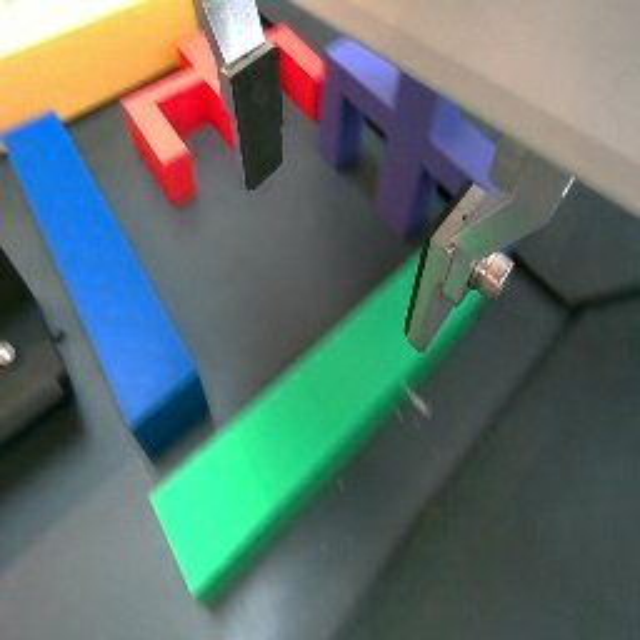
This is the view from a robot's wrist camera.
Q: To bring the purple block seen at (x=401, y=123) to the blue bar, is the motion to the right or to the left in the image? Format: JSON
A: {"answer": "left"}
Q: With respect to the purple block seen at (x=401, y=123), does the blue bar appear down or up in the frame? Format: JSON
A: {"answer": "down"}
